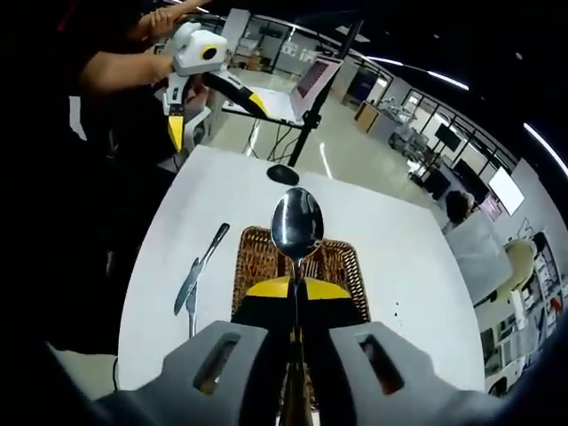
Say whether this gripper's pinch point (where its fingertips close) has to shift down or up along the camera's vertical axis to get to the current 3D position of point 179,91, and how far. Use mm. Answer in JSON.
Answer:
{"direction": "up", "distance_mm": 216}

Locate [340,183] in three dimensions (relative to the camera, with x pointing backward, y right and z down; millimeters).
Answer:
(-697, 174, -54)

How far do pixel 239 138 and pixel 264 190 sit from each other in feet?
6.562

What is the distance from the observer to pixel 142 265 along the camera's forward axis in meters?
0.247

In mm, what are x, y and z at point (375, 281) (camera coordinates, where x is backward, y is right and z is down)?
(-418, 210, 218)

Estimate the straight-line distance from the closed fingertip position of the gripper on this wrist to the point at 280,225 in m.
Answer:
0.045

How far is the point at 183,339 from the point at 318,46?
22.371 feet

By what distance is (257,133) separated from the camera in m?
2.543

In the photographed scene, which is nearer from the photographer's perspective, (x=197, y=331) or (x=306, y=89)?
(x=197, y=331)

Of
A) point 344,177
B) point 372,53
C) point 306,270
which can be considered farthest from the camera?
point 372,53

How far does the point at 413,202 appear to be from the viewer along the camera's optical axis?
2887 mm

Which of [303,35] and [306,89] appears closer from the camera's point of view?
[306,89]

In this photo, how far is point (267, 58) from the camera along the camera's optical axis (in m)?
5.114

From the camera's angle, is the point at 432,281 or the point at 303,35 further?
the point at 303,35

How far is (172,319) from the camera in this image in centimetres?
21.0

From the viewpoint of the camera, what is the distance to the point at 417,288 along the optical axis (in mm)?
440

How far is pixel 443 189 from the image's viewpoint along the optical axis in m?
3.294

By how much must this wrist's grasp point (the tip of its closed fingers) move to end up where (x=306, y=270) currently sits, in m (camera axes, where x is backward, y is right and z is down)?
(-0.246, 0.015, 0.097)

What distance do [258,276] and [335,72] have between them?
58.4cm

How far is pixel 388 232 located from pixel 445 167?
4.347m

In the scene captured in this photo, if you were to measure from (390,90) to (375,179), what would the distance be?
421.5cm

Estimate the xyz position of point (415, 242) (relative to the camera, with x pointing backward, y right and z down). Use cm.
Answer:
(-60.8, 47.4, 17.7)

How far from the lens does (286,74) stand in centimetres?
524.7

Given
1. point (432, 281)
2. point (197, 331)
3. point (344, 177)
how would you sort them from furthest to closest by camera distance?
point (344, 177) > point (432, 281) > point (197, 331)

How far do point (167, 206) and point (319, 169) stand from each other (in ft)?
7.247

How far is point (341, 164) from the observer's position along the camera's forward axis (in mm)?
2795

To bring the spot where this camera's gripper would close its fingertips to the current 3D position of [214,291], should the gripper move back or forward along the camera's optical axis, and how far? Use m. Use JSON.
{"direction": "forward", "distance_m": 0.153}
